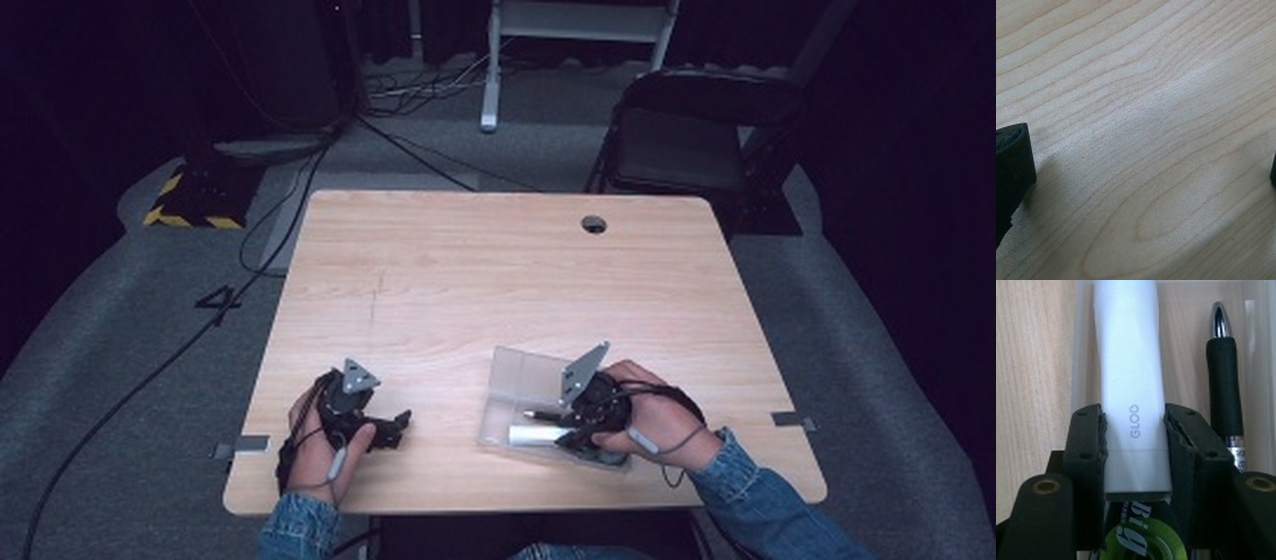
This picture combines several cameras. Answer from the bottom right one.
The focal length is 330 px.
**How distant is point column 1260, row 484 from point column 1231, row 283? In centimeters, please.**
The segment joining point column 1231, row 283 and point column 1260, row 484 has a length of 10.6 centimeters.

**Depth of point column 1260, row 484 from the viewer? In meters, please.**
The distance from the camera to point column 1260, row 484 is 0.072 meters.

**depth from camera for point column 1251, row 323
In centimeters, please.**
The range from the camera to point column 1251, row 323 is 14.5 centimeters.

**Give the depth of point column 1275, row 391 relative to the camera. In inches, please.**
Along the camera's viewing axis, point column 1275, row 391 is 5.6 inches out.

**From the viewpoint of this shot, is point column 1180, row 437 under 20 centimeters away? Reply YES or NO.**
YES.

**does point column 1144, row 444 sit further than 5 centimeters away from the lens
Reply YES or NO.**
YES.

